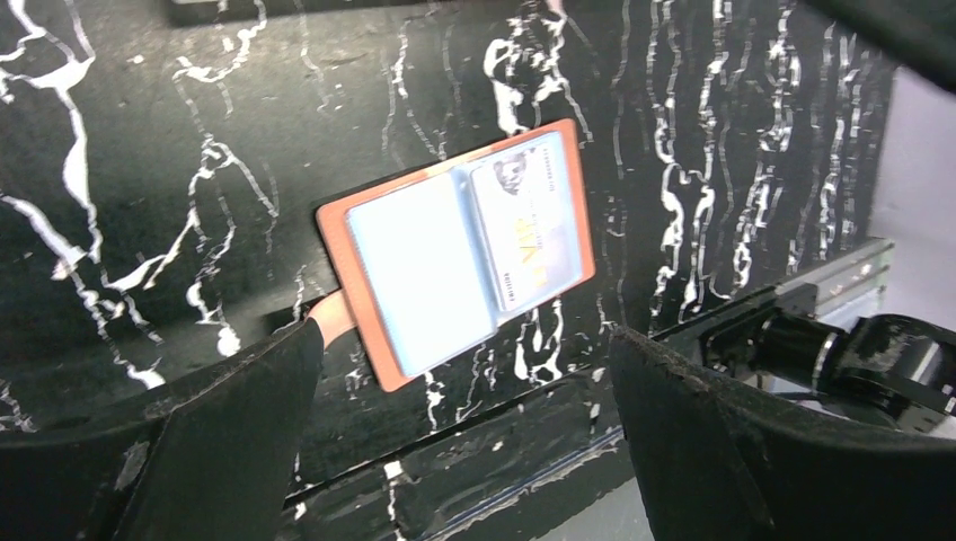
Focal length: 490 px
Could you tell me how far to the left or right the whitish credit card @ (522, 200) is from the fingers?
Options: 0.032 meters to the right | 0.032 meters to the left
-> 0.032 meters to the right
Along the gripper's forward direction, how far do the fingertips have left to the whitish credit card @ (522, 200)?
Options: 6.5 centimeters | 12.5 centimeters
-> 12.5 centimeters
